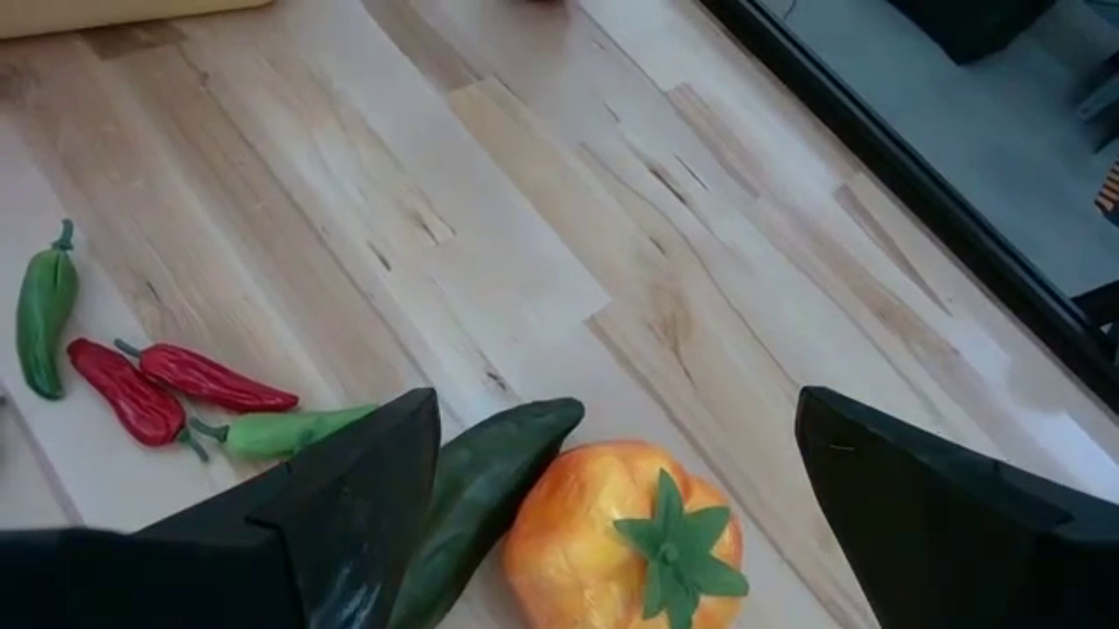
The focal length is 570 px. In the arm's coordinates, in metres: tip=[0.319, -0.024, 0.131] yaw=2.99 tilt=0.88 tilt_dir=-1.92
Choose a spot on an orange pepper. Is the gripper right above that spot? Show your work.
Orange pepper: at (572, 565)
Spot straight below the gripper: (534, 503)
Error right in the image ≈ 0.009 m
Error up in the image ≈ -0.020 m
Image right, in the arm's axes = (cos(yaw), sin(yaw)) = (cos(2.99), sin(2.99)) = (-0.989, 0.151)
Image up, in the arm's axes = (-sin(yaw), cos(yaw)) = (-0.151, -0.989)
Move = error right * image right + error up * image up = 0.009 * (-0.989, 0.151) + (-0.020) * (-0.151, -0.989) = (-0.006, 0.021) m
Goal = tip + move = (0.319, -0.024) + (-0.006, 0.021) = (0.313, -0.003) m
Distance to move = sqrt((-0.006)^2 + 0.021^2) = 0.022 m
Lined up (within 0.02 m)? 0.022 >= 0.02, so no
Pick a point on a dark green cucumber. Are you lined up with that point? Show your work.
Dark green cucumber: at (495, 460)
Spot straight below the gripper: (534, 503)
Error right in the image ≈ -0.013 m
Error up in the image ≈ 0.018 m
Image right, in the arm's axes = (cos(yaw), sin(yaw)) = (cos(2.99), sin(2.99)) = (-0.989, 0.151)
Image up, in the arm's axes = (-sin(yaw), cos(yaw)) = (-0.151, -0.989)
Move = error right * image right + error up * image up = -0.013 * (-0.989, 0.151) + 0.018 * (-0.151, -0.989) = (0.010, -0.020) m
Goal = tip + move = (0.319, -0.024) + (0.010, -0.020) = (0.329, -0.044) m
Distance to move = sqrt(0.010^2 + (-0.020)^2) = 0.022 m
Lined up (within 0.02 m)? 0.022 >= 0.02, so no
